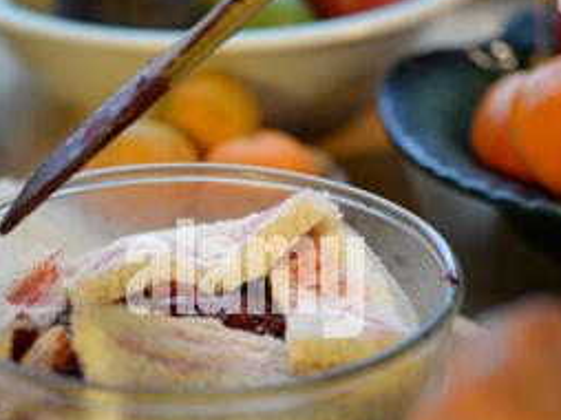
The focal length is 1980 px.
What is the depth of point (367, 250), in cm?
67.0
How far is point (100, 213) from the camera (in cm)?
71.2
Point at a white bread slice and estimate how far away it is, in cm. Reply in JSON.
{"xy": [202, 255], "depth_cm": 65.9}
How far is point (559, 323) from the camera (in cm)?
49.0
